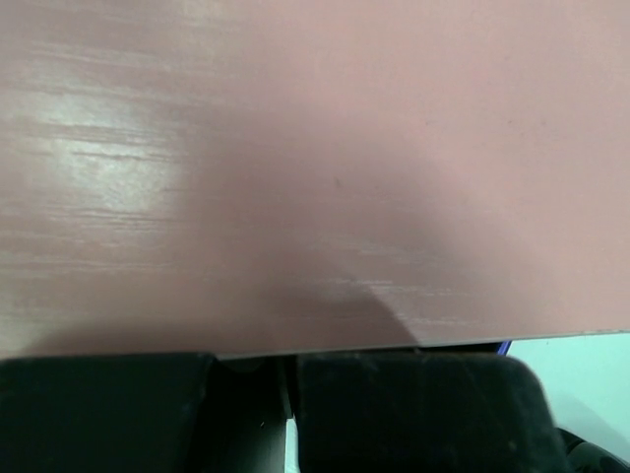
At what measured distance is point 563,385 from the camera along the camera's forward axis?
49.8cm

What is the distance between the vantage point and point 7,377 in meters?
0.03

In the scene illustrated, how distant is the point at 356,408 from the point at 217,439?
0.067ft

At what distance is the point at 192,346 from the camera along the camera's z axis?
69 millimetres

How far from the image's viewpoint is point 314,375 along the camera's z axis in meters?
0.03

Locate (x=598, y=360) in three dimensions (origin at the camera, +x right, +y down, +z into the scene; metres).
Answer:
(0.380, 0.160, 0.517)

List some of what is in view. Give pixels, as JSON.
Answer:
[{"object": "pink board", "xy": [315, 168]}]

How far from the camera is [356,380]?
0.03 m

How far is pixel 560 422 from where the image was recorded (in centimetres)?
49.3

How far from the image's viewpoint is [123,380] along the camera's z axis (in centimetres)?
3.2

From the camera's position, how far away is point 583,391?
50.6cm

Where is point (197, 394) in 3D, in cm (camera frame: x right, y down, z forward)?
(-1.1, 1.4, 3.5)
